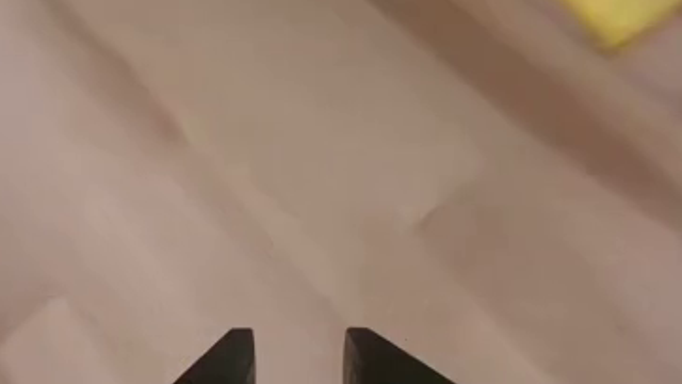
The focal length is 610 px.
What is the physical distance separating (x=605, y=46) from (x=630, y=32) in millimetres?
11

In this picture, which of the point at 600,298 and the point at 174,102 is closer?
the point at 600,298

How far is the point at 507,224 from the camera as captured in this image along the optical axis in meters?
0.267

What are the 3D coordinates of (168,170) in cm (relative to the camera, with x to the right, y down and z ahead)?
(-8.2, -1.0, 28.3)

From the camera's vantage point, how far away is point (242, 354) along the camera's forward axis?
9.1cm

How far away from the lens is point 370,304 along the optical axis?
25.7 centimetres

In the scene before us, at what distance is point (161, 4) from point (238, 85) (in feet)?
0.218

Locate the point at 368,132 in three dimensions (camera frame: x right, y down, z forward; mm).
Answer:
(11, -26, 285)

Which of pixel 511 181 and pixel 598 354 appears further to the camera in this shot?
pixel 511 181

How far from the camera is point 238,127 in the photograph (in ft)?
0.949

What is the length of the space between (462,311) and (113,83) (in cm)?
19.9

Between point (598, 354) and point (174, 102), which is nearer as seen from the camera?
point (598, 354)

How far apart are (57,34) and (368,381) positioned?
29.5 centimetres

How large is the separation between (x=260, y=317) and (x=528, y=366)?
0.109 m

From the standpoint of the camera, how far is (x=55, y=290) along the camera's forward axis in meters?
0.265

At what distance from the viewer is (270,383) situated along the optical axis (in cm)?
24.7

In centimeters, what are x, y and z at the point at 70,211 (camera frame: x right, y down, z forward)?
(-13.0, 0.9, 27.9)

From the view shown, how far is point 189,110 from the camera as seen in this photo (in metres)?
0.294

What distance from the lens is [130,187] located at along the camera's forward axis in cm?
28.1

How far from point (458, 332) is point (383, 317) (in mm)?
30

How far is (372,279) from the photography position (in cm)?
26.1
